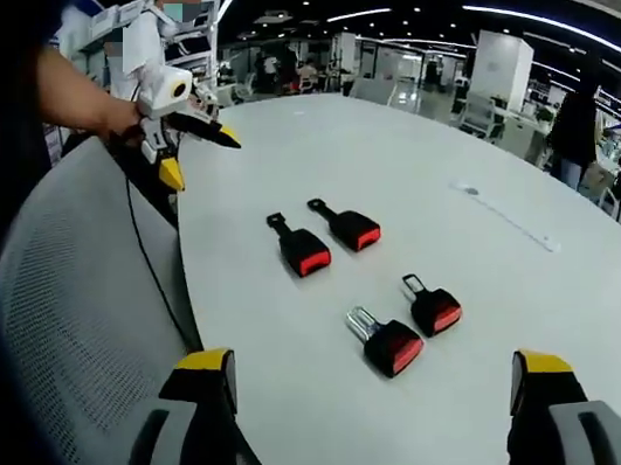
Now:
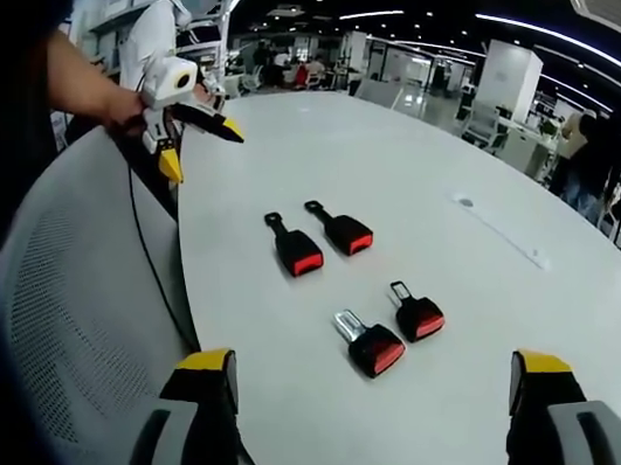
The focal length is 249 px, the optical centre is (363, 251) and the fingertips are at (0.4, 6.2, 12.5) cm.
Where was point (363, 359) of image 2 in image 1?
[380, 358]
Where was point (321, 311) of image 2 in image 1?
[331, 310]
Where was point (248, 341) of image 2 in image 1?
[254, 345]
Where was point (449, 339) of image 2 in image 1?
[468, 331]
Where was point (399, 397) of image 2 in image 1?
[420, 396]
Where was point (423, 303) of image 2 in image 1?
[439, 295]
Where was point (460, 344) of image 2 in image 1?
[478, 335]
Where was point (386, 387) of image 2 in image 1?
[406, 385]
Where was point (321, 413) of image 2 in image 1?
[338, 417]
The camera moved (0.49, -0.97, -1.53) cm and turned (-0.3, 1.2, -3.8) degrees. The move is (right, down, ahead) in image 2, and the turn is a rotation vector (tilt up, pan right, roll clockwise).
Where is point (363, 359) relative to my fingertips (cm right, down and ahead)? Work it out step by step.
Same point in image 1: (380, 358)
Lens distortion: small
With the camera's turn undone = (380, 358) rotated by (0.3, -1.2, 3.8) degrees = (368, 357)
Disparity in x = 368 − 363 = 5 px, too small to triangulate
Depth by eye ≈ 25.7 cm
Right of the camera ≈ 0.1 cm
Down from the camera ≈ 12.0 cm
Offset = (right, down, depth) − fingertips = (0.1, 12.0, 25.7) − (0.4, 6.2, 12.5) = (-0.3, 5.8, 13.2) cm
Between the fingers? no
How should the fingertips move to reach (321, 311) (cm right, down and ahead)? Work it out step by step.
Same point in image 1: (331, 310)
Lens distortion: small
With the camera's turn undone = (331, 310) rotated by (0.3, -1.2, 3.8) degrees = (322, 306)
Disparity in y = 306 − 311 = -5 px, too small to triangulate
Depth by eye ≈ 31.6 cm
Right of the camera ≈ -5.5 cm
Down from the camera ≈ 7.8 cm
Offset = (right, down, depth) − fingertips = (-5.5, 7.8, 31.6) − (0.4, 6.2, 12.5) = (-5.9, 1.6, 19.1) cm
Between the fingers? no
